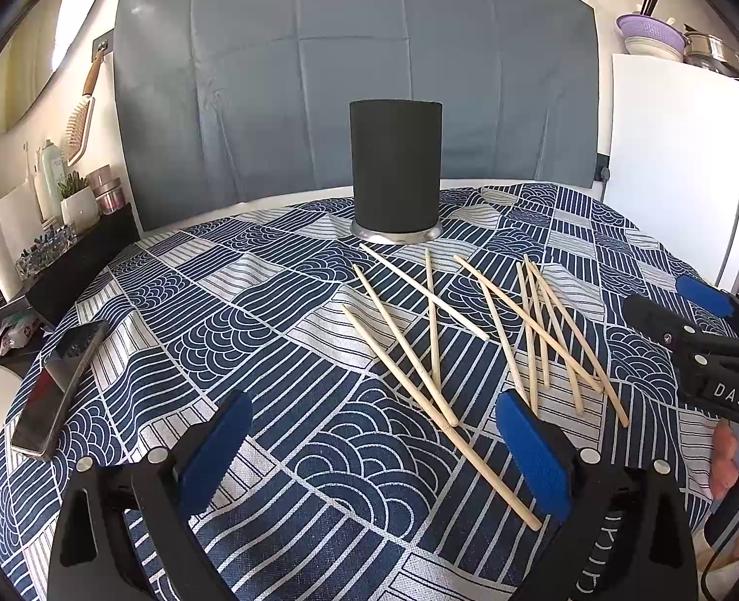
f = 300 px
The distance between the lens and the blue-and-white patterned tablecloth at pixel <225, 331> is 21.9 centimetres.
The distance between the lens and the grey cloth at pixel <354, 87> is 45.2 centimetres.
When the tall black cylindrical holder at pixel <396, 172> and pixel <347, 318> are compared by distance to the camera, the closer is pixel <347, 318>.
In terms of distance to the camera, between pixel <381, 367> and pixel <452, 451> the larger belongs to pixel <381, 367>.
